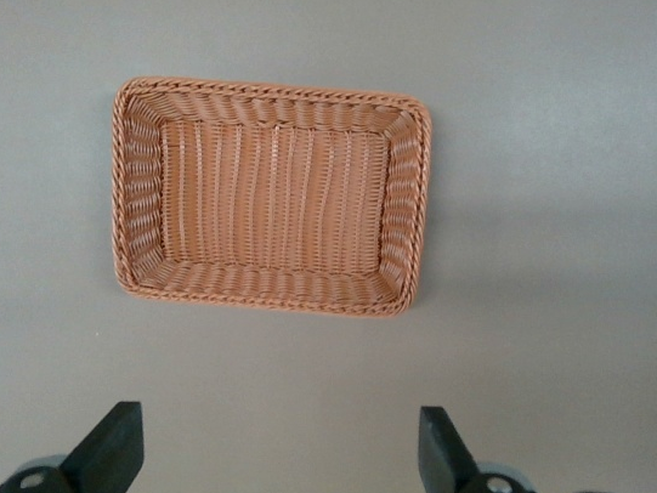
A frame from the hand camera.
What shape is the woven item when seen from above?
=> A rectangle with rounded corners
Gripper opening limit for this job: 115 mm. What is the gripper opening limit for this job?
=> The gripper opening limit is 115 mm.
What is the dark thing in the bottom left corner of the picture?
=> A gripper finger
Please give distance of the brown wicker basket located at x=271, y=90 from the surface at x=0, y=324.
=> 0.464 m
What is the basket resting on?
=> The basket is resting on a plain grey surface.
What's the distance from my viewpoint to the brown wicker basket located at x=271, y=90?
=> 0.503 m
